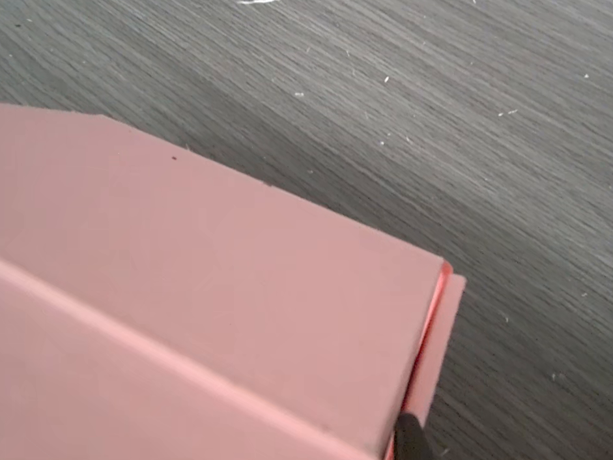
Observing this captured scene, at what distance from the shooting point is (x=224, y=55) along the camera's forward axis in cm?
22.5

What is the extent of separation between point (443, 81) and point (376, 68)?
0.033 metres

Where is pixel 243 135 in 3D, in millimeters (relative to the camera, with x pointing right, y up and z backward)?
(-28, 42, -209)

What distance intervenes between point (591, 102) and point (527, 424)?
5.19 inches

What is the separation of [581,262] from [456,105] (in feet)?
0.272

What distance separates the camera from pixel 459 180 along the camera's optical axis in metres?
0.181

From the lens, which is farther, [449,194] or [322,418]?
[449,194]

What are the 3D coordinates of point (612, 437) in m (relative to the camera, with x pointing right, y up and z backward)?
(0.107, -0.068, -0.144)

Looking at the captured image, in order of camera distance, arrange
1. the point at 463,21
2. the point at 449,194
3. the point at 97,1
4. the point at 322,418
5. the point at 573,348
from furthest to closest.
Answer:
the point at 97,1
the point at 463,21
the point at 449,194
the point at 573,348
the point at 322,418

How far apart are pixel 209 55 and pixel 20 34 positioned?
109mm

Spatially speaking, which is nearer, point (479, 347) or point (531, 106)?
point (479, 347)

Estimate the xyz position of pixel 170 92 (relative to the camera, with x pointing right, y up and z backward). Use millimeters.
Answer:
(-65, 64, -224)

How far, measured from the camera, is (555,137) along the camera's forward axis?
0.177 metres

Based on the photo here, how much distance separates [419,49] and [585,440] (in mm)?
168

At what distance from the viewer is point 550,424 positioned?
0.491 feet

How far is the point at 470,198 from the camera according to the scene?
0.584ft

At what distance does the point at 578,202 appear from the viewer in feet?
0.550

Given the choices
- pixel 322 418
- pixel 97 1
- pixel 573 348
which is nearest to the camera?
pixel 322 418

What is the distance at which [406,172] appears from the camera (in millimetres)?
187

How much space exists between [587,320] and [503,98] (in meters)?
0.097

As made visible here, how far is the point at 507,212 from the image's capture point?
0.567 ft

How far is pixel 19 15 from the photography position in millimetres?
259

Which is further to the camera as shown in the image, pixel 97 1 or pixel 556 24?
pixel 97 1
